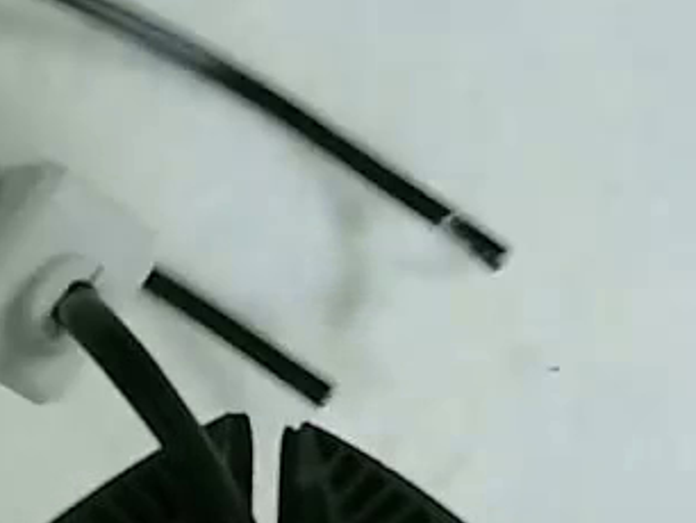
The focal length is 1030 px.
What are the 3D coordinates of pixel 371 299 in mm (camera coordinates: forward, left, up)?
(211, -5, -8)

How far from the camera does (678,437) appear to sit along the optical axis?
0.743 ft

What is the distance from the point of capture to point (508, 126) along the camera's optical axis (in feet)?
0.725

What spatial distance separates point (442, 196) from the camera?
21.7 centimetres

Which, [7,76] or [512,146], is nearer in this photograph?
[7,76]

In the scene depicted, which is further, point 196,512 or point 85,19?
point 85,19

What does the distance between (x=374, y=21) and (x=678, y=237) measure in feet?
0.266

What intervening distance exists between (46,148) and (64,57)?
0.059 ft

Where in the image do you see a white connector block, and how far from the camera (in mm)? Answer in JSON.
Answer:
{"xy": [12, 283], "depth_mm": 153}

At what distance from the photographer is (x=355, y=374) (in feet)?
0.685

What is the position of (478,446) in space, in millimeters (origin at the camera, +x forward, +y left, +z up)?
(214, -27, -38)

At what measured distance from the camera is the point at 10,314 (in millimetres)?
154

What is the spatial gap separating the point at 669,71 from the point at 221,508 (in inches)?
6.28

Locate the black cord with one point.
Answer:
(112, 351)

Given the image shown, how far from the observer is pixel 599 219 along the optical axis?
225 mm

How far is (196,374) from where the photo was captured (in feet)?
0.657

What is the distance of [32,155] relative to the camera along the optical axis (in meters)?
0.195

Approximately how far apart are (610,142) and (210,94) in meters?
0.087
